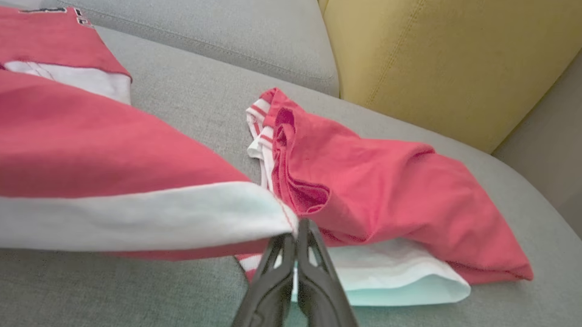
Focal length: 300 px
Prompt: Who's farther from the camera here, point (457, 73) or point (396, 214)?
[A] point (457, 73) [B] point (396, 214)
Response: A

Prompt: Depth to point (337, 234), please.
[A] 341 millimeters [B] 160 millimeters
Response: B

Prompt: Now determine: the yellow cushion at pixel (448, 39) or point (40, 323), which is farther from the camera?
[A] point (40, 323) [B] the yellow cushion at pixel (448, 39)
Response: B

